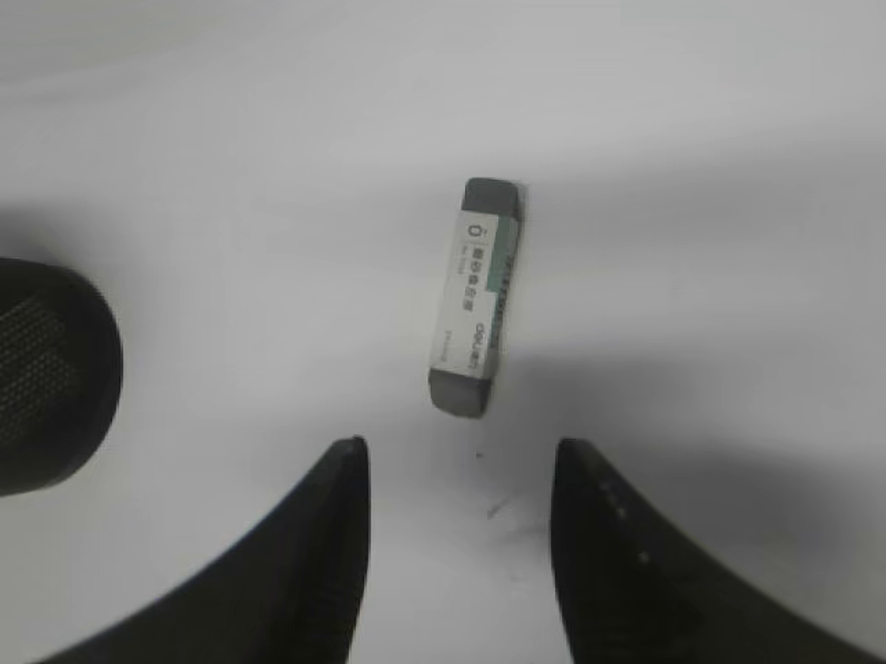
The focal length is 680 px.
- the eraser aperture needed (cm): 1.7
- viewer distance to the eraser (cm): 18.3
- the eraser len (cm): 6.6
